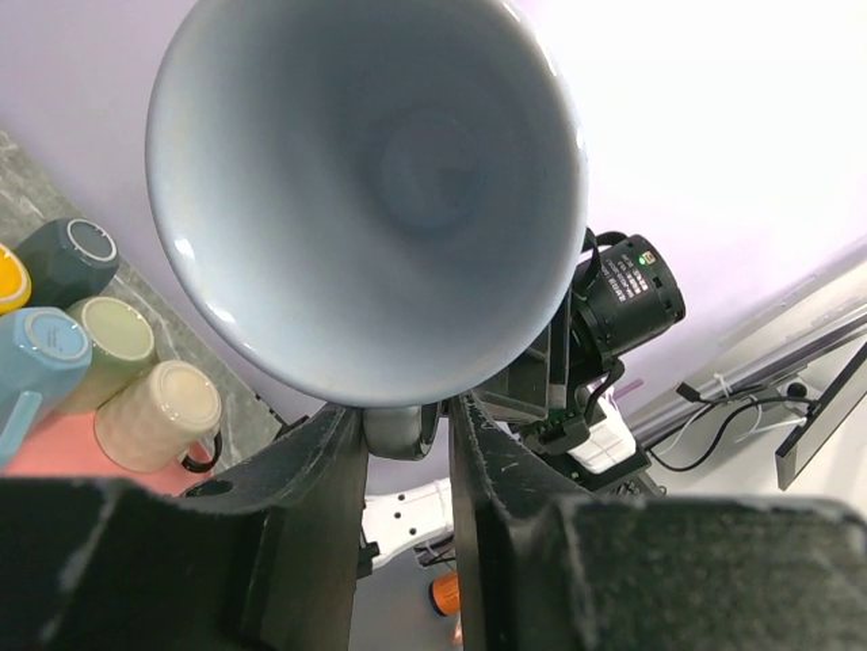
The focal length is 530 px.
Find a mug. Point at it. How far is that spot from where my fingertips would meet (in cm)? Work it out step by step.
Where the fingertips would meet: pixel (410, 392), depth ≈ 14.9 cm
Mug: pixel (122, 335), depth ≈ 49.5 cm
Forward = object depth - fingertip depth = 49.5 - 14.9 = 34.6 cm
Right of the fingertips ≈ -28.5 cm
Down from the fingertips ≈ -1.1 cm
Distance = √(forward² + right² + down²) = √(34.6² + (-28.5)² + (-1.1)²) = 44.8 cm
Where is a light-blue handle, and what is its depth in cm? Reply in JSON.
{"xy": [29, 403], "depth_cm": 39.2}
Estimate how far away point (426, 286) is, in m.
0.131
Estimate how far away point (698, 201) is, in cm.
72.1
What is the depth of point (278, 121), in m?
0.117
